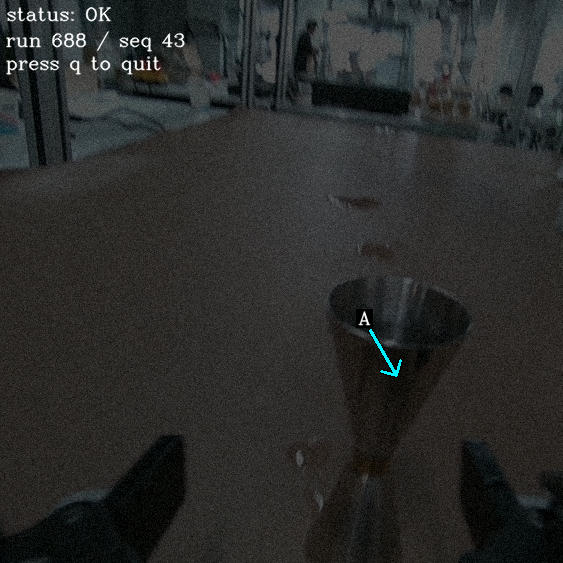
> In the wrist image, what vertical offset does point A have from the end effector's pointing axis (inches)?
up by 1.3in
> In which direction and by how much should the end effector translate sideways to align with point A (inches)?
right by 0.9in
